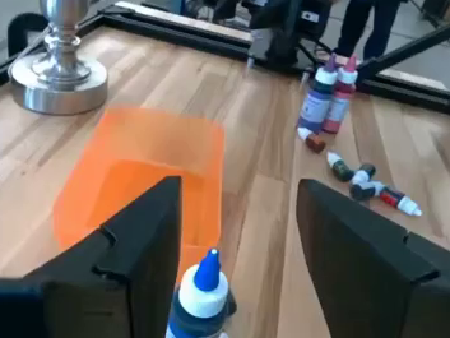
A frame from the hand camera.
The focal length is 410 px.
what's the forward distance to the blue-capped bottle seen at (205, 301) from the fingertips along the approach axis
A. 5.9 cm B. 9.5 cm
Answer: B
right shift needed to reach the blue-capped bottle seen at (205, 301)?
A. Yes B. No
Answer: B
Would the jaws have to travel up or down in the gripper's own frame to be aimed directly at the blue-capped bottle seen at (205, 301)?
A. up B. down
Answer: B
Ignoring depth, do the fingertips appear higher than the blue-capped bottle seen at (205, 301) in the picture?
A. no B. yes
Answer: B
